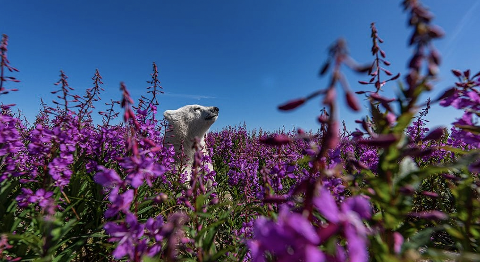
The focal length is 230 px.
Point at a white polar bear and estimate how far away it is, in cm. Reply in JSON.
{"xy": [189, 130], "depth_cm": 159.9}
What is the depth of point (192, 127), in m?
1.60
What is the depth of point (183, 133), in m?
1.56
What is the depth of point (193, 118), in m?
1.60
